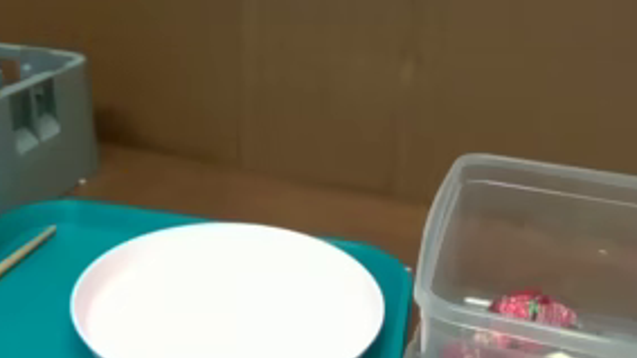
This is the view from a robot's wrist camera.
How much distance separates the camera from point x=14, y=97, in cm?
53.9

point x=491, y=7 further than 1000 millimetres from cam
no

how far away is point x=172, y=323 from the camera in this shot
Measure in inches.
17.1

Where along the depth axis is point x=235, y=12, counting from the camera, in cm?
63.7

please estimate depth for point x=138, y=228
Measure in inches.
21.3

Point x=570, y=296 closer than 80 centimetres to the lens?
yes

